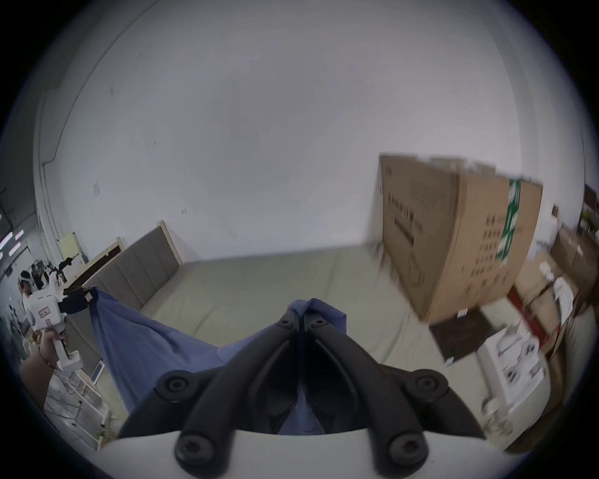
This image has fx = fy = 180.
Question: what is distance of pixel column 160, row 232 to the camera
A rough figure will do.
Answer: roughly 107 centimetres

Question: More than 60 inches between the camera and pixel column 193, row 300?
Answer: nope

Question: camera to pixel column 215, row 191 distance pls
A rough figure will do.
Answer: roughly 98 centimetres

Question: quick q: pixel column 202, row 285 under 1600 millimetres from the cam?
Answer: yep

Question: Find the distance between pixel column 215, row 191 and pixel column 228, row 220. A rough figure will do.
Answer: roughly 21 centimetres

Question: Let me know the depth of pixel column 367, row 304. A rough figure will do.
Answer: roughly 63 centimetres

